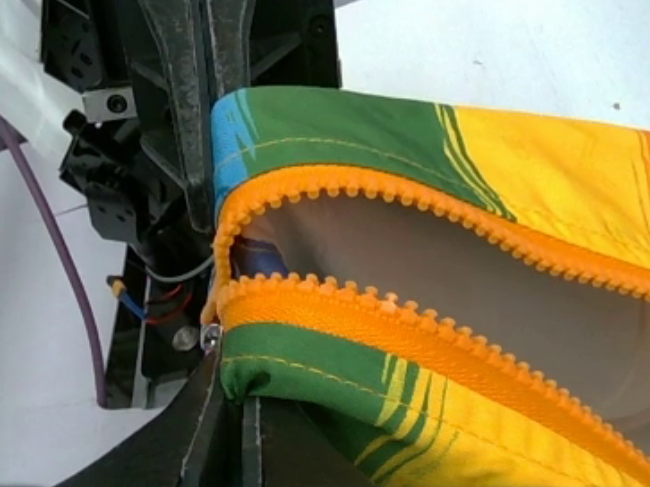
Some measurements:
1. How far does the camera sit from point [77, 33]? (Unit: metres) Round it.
0.32 metres
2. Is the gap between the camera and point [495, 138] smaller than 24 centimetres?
yes
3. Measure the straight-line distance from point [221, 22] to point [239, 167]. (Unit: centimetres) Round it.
4 centimetres
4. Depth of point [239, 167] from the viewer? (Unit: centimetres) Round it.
14 centimetres
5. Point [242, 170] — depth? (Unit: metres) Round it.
0.14 metres
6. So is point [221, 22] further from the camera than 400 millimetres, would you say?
no
